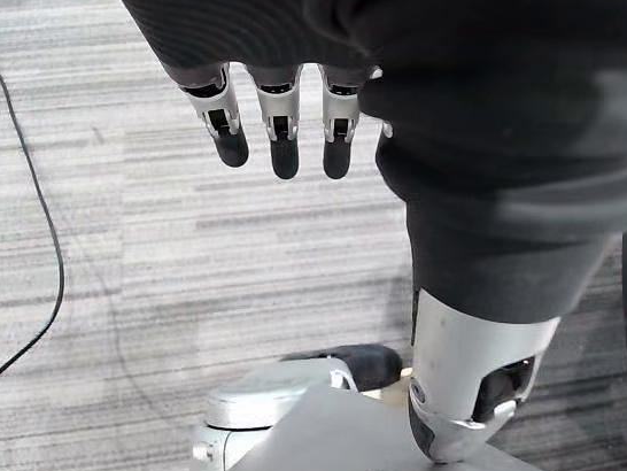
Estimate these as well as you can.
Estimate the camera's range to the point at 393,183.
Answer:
Around 2.5 inches.
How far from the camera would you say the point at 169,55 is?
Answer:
Around 4.0 inches.
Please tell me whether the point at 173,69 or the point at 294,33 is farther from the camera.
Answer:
The point at 173,69.
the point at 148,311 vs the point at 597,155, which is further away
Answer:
The point at 148,311.
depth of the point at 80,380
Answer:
Around 20.1 inches.
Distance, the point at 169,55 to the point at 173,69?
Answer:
Around 0.4 inches.
